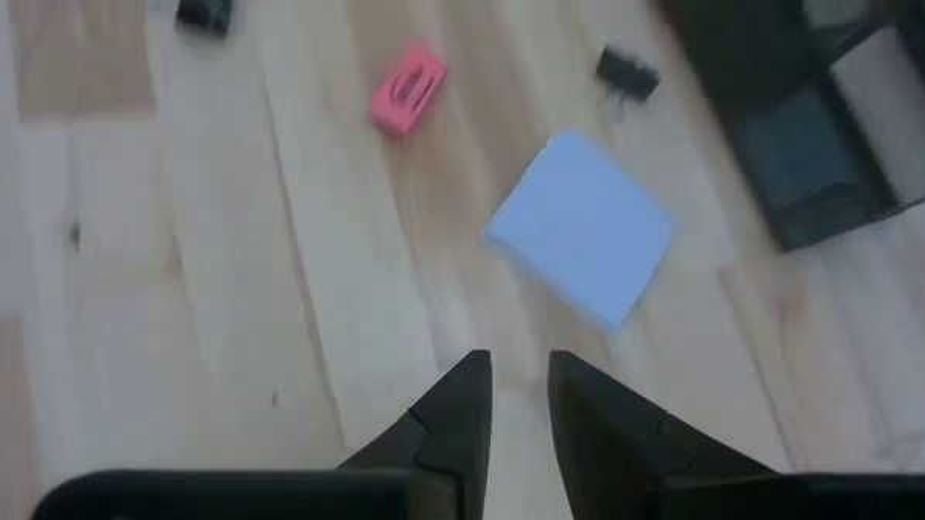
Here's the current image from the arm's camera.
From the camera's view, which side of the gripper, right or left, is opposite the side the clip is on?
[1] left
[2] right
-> 1
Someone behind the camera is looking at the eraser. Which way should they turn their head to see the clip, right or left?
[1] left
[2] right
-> 2
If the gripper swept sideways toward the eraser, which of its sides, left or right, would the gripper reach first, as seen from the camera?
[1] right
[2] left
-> 1
